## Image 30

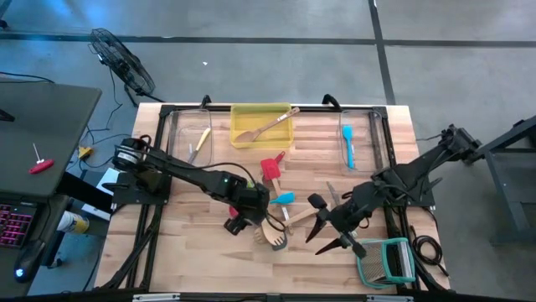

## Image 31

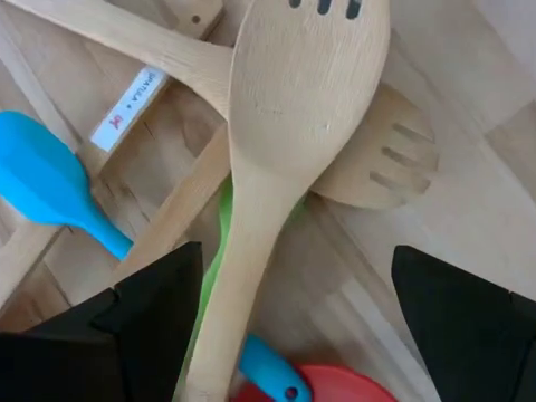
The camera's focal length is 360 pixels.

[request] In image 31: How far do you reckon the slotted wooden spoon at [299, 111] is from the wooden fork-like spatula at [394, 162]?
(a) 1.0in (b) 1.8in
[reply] (b)
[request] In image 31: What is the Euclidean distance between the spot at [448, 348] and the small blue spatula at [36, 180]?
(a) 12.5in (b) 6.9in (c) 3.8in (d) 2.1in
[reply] (b)
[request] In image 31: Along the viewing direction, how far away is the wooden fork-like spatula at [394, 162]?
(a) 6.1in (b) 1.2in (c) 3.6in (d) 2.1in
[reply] (a)
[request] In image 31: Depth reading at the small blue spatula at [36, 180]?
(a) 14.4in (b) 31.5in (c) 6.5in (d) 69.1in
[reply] (c)
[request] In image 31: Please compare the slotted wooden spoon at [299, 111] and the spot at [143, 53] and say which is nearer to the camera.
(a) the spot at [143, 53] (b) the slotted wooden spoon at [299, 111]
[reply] (b)
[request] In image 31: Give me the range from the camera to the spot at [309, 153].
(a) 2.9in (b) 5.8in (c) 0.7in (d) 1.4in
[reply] (b)
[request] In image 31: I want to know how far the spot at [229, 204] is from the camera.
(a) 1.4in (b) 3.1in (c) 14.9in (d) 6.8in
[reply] (d)
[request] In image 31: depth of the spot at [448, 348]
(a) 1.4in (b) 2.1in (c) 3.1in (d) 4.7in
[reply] (c)
